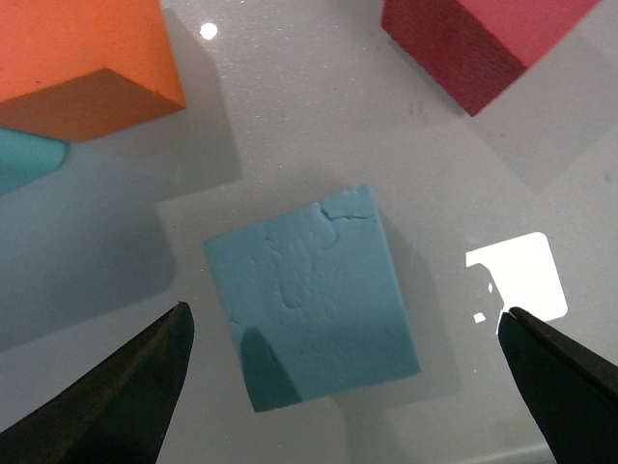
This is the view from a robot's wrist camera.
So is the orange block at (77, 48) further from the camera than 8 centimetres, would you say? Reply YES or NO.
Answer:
YES
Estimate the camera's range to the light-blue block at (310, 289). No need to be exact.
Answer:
12 centimetres
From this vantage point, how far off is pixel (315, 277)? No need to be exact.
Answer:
12 centimetres
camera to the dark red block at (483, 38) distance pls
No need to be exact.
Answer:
12 centimetres
